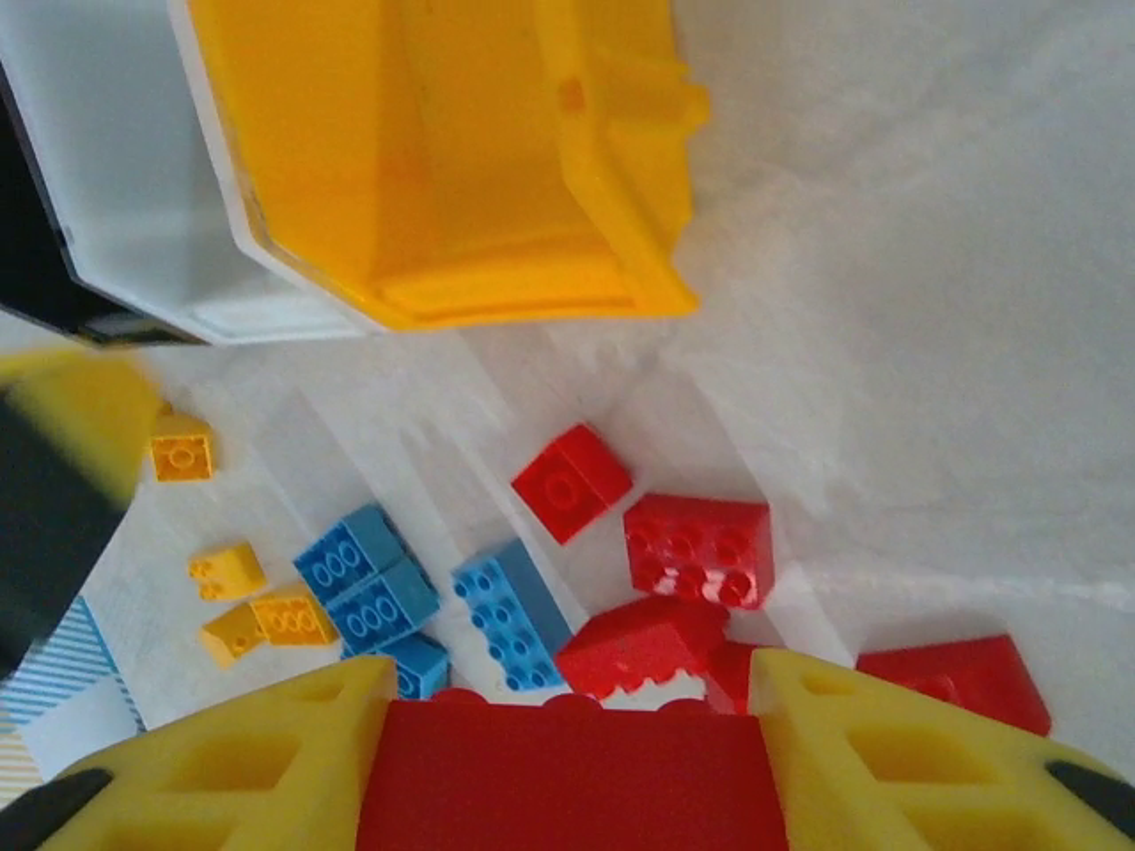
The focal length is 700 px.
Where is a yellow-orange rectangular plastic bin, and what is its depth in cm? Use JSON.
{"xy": [447, 160], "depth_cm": 25.5}
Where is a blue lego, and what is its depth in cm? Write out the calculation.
Position in the image: (502, 589)
Endpoints: (488, 637), (553, 601)
Span in pixels = sqrt((553 - 488)^2 + (637 - 601)^2) = 74 px
True span ≈ 3.4 cm
Distance from the camera = focal length * true span / span in pixels = 700 * 3.4 / 74 = 32.2 cm
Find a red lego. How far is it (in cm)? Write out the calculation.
Position in the image: (577, 477)
Endpoints: (534, 514), (610, 450)
Span in pixels = sqrt((610 - 534)^2 + (514 - 450)^2) = 99 px
True span ≈ 3.8 cm
Distance from the camera = focal length * true span / span in pixels = 700 * 3.8 / 99 = 26.9 cm
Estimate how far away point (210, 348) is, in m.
0.39
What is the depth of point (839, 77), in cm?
18.4
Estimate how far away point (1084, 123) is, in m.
0.16
